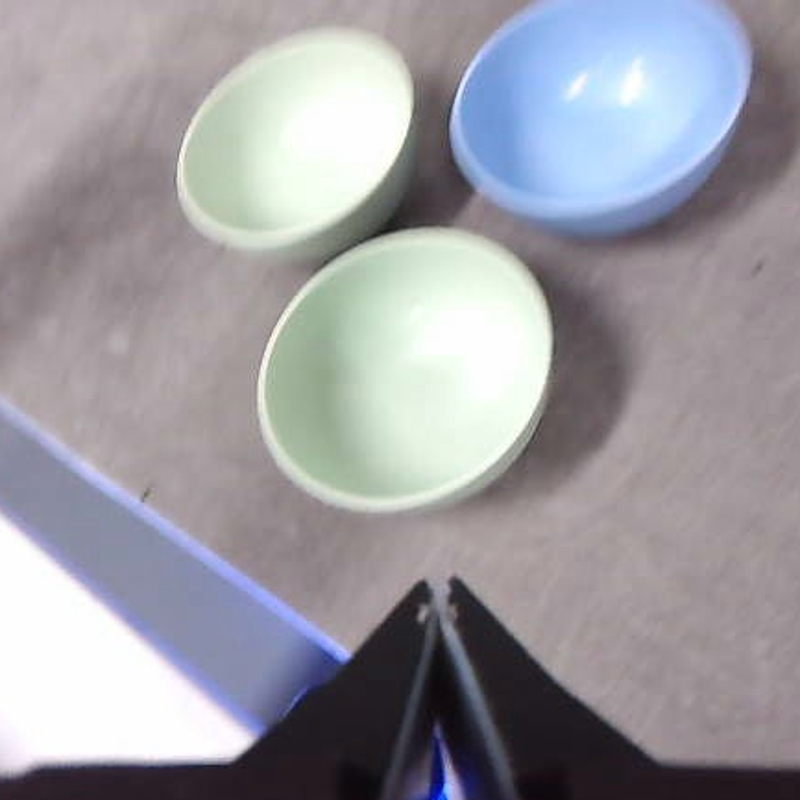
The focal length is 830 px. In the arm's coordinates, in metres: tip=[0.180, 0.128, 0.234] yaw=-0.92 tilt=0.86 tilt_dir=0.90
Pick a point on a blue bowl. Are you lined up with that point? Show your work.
Blue bowl: pixel (599, 106)
Where the gripper would land if lowered vertically: (590, 753)
Offset right in the image ≈ 0.029 m
Offset up in the image ≈ 0.320 m
Image right, in the arm's axes = (cos(yaw), sin(yaw)) = (cos(-0.92), sin(-0.92)) = (0.606, -0.796)
Image up, in the arm's axes = (-sin(yaw), cos(yaw)) = (0.796, 0.606)
Move = offset right × image right + offset up × image up = 0.029 × (0.606, -0.796) + 0.320 × (0.796, 0.606) = (0.272, 0.171) m
Goal = tip + move = (0.180, 0.128) + (0.272, 0.171) = (0.452, 0.299) m
Distance to move = √(0.272² + 0.171²) = 0.321 m
Lined up (within 0.02 m)? 0.321 ≥ 0.02, so no
